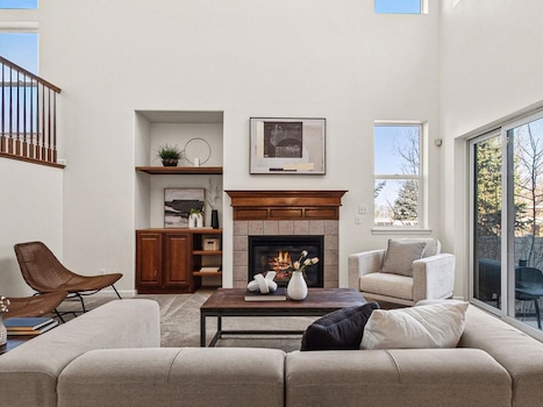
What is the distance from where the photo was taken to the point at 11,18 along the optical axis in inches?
213

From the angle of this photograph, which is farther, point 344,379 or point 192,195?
point 192,195

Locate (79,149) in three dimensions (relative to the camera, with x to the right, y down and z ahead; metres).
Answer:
(-2.51, -0.71, 5.25)

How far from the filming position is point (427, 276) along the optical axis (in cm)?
376

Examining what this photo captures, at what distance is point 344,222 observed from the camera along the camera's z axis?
517 centimetres

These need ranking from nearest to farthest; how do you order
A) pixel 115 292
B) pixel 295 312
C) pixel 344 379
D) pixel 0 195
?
pixel 344 379, pixel 295 312, pixel 0 195, pixel 115 292

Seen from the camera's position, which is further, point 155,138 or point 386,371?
point 155,138

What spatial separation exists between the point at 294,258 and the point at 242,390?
3.98m

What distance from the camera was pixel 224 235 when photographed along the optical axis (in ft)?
17.0

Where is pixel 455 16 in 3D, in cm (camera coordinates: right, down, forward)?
(229, -232, 473)

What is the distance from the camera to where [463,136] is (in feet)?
15.1

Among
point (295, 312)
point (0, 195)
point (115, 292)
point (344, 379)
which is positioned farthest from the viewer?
point (115, 292)

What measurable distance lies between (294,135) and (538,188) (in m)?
2.91

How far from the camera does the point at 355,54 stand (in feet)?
17.2

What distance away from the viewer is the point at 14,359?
4.28 feet

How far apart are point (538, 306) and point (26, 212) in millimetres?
5304

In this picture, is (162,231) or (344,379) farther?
(162,231)

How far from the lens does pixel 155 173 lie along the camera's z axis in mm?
5719

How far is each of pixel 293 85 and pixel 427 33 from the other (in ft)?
6.44

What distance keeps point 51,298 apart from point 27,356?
7.68ft

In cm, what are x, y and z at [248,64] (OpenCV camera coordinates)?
(-31, -187, 527)

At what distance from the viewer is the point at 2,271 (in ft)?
13.3

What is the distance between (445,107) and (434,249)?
6.32ft
